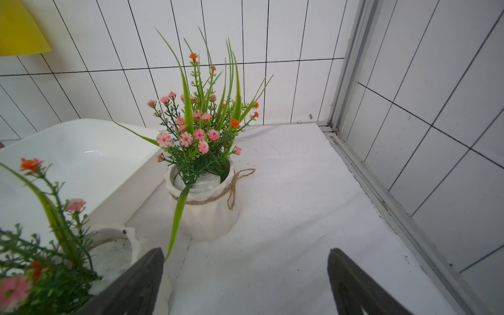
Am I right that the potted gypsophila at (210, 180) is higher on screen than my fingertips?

Yep

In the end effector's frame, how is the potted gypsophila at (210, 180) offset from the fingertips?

1.6 inches left / 1.1 inches down / 4.3 inches forward

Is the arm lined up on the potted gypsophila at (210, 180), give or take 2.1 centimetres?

Nope

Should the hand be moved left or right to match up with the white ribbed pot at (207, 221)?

Left

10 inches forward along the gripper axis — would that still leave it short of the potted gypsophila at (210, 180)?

Nope

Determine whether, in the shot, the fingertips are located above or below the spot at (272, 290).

Above

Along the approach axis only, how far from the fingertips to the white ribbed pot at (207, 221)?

3.5 inches

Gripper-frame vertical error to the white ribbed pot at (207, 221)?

2.6 inches down

